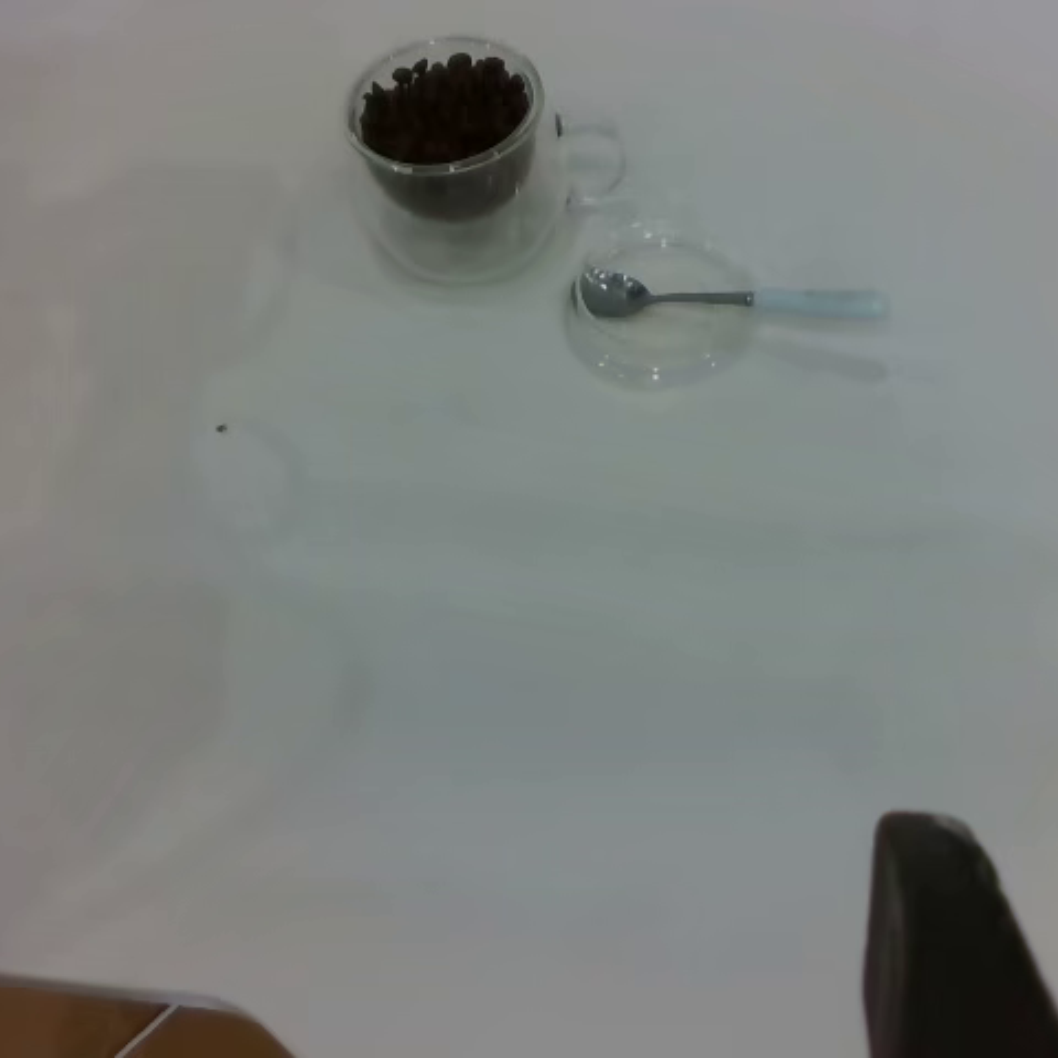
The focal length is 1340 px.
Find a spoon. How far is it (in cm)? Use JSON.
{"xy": [613, 296], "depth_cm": 60.7}
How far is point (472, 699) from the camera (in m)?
0.511
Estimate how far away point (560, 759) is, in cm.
49.7
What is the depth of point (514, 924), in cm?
46.7
